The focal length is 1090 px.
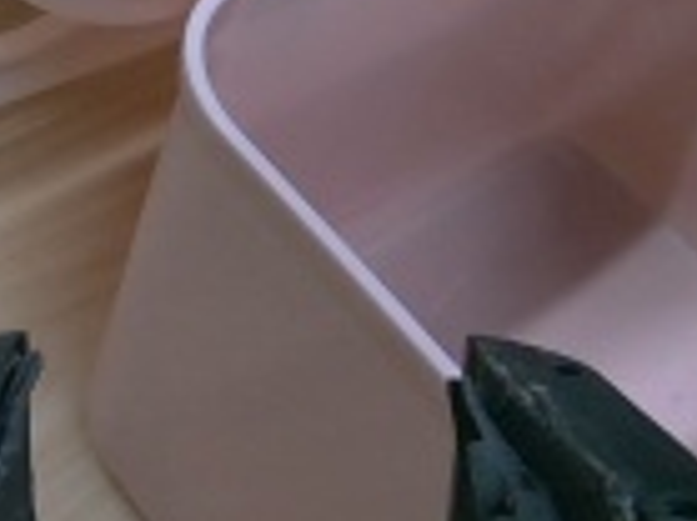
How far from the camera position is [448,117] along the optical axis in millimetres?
306

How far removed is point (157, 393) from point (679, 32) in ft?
0.652

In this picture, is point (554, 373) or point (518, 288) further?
point (518, 288)

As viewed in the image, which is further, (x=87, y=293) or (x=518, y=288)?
(x=518, y=288)

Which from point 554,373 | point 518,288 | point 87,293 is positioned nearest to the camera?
point 554,373

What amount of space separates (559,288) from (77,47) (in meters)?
0.159

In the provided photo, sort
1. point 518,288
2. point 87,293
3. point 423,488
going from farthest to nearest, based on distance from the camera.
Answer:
point 518,288
point 87,293
point 423,488

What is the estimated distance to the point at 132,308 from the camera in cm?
20.7

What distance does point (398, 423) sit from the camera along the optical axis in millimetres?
160

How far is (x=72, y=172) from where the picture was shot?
30.4 centimetres

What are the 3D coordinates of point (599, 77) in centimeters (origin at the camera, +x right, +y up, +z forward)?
(7.3, 5.4, 35.4)

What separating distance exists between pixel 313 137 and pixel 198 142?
8.7 centimetres

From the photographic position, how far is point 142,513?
0.831 ft

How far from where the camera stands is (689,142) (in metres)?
0.357

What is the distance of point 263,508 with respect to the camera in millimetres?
202

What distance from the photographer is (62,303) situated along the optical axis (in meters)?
0.279

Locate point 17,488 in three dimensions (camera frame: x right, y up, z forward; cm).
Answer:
(-2.8, -1.9, 8.9)

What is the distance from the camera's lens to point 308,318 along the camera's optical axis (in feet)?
0.544

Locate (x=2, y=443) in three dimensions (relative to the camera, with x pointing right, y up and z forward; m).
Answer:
(-0.029, -0.015, 0.087)

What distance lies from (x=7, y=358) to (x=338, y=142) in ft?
0.566

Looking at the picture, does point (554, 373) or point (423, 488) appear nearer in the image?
point (554, 373)

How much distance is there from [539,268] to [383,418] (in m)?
0.191

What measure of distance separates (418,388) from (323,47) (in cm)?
9.0
